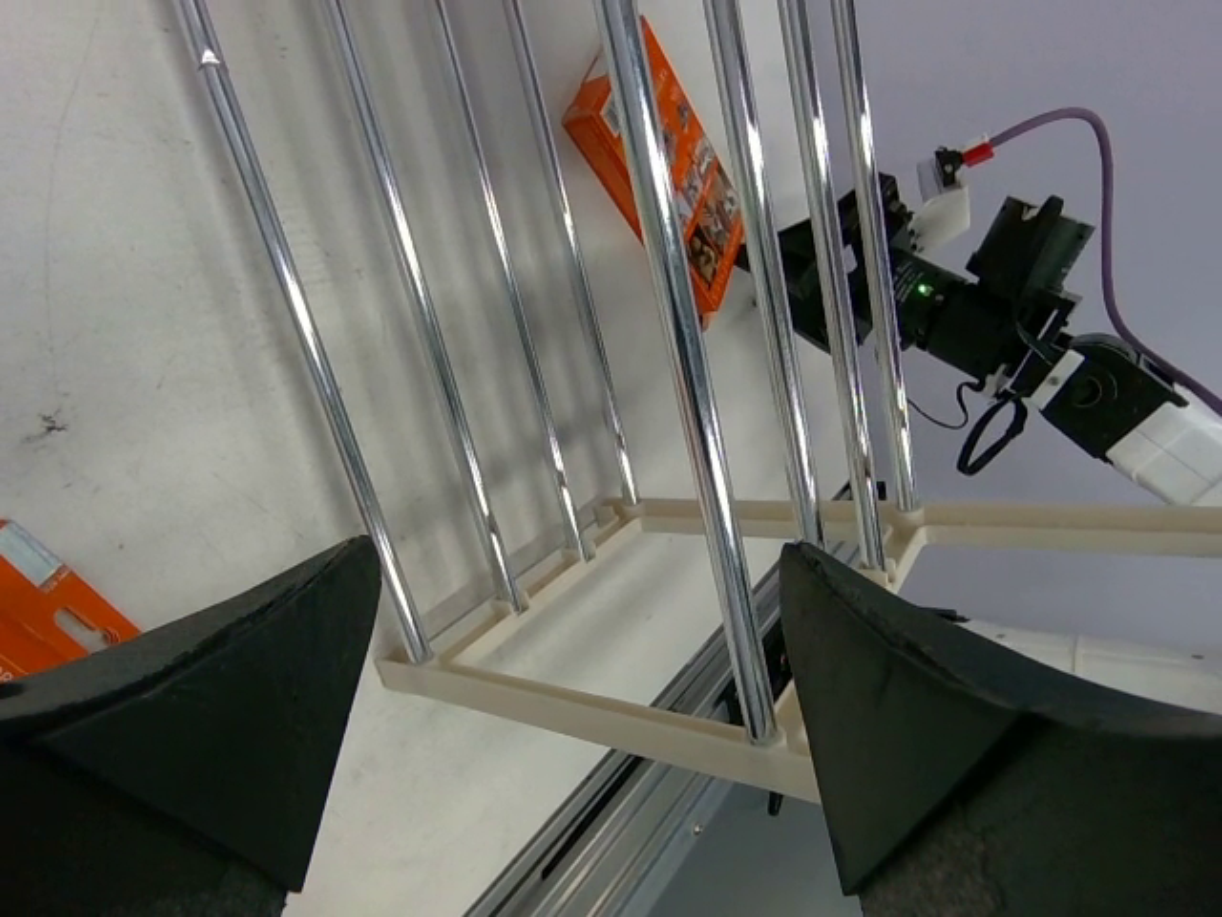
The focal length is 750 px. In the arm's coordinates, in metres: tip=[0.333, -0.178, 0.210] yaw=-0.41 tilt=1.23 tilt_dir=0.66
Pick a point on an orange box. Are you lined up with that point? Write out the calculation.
Orange box: at (707, 199)
Where the gripper would land if lowered vertically: (165, 540)
Offset right in the picture ≈ 0.333 m
Offset up in the picture ≈ 0.242 m
Picture right, in the arm's axes = (cos(yaw), sin(yaw)) = (cos(-0.41), sin(-0.41)) = (0.917, -0.399)
Picture up, in the arm's axes = (-sin(yaw), cos(yaw)) = (0.399, 0.917)
Move = offset right × picture right + offset up × picture up = 0.333 × (0.917, -0.399) + 0.242 × (0.399, 0.917) = (0.402, 0.089) m
Goal = tip + move = (0.333, -0.178) + (0.402, 0.089) = (0.735, -0.089) m
Distance to move = √(0.402² + 0.089²) = 0.412 m
Lined up (within 0.02 m)? 0.412 ≥ 0.02, so no
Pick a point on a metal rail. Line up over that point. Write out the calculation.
Metal rail: at (201, 37)
Where the gripper would land if lowered vertically: (165, 540)
Offset right in the picture ≈ -0.009 m, ignoring height (the point only appears right of the landing spot because of the viewpoint)
Offset up in the picture ≈ 0.176 m
Picture right, in the arm's axes = (cos(yaw), sin(yaw)) = (cos(-0.41), sin(-0.41)) = (0.917, -0.399)
Picture up, in the arm's axes = (-sin(yaw), cos(yaw)) = (0.399, 0.917)
Move = offset right × picture right + offset up × picture up = -0.009 × (0.917, -0.399) + 0.176 × (0.399, 0.917) = (0.062, 0.165) m
Goal = tip + move = (0.333, -0.178) + (0.062, 0.165) = (0.395, -0.013) m
Distance to move = √(0.062² + 0.165²) = 0.176 m
Already lined up (within 0.02 m)? 0.176 ≥ 0.02, so no
